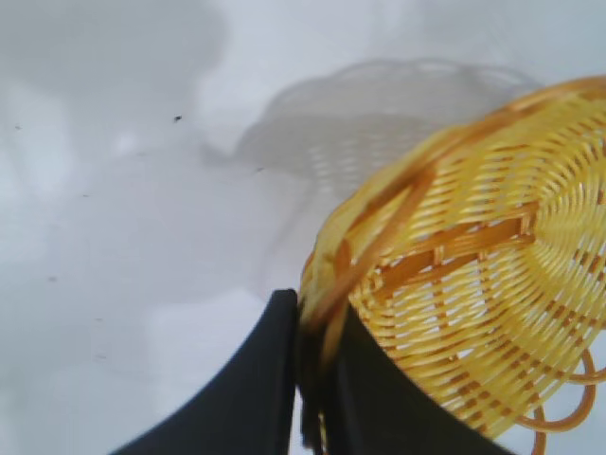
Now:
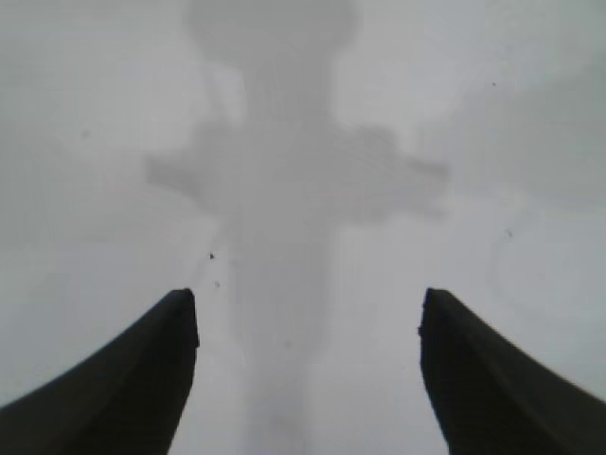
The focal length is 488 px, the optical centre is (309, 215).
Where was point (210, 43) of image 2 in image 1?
out of view
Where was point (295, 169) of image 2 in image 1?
out of view
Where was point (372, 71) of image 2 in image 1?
out of view
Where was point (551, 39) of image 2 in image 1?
[135, 302]
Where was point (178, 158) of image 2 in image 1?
out of view
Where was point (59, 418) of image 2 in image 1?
on the gripper
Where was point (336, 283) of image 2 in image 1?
out of view
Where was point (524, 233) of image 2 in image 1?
out of view
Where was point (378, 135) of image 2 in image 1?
out of view
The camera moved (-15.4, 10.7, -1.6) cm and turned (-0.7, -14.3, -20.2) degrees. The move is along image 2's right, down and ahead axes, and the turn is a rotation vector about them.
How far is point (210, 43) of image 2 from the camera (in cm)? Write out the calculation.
In image 1: out of view, so can't triangulate
Depth by eye ≈ 27.2 cm
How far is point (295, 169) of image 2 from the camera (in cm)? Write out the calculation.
In image 1: out of view, so can't triangulate
Depth by eye ≈ 28.7 cm
